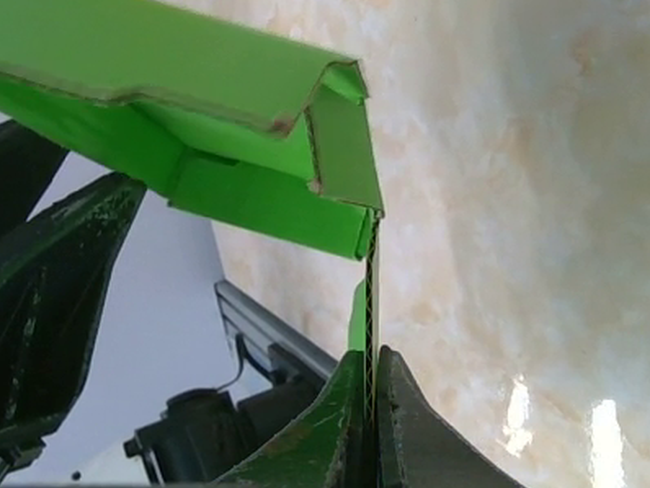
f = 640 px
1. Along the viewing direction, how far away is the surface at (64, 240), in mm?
189mm.
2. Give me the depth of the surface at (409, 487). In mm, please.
71mm.
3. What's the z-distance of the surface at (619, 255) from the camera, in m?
0.209m.
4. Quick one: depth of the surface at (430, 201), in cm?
31.2cm.
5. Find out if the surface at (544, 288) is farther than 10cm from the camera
Yes.
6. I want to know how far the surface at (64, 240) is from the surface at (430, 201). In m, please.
0.177m.
